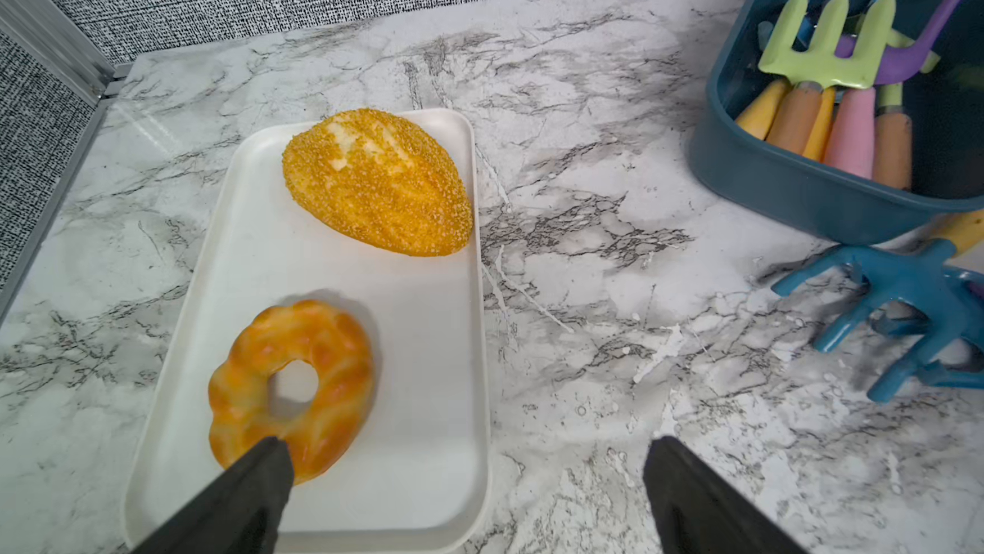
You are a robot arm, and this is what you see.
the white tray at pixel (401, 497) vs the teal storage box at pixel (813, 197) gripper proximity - the white tray
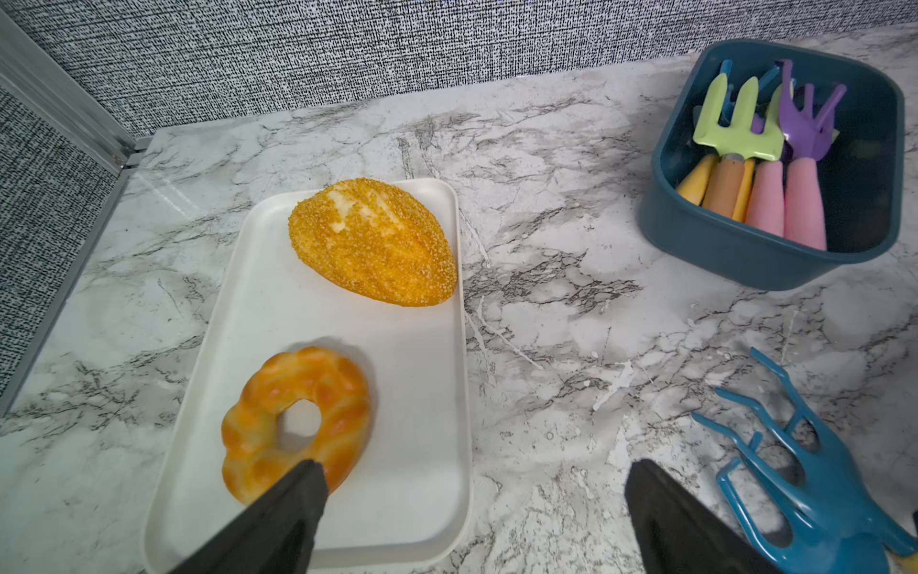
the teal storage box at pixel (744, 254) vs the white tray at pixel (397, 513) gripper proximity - the white tray
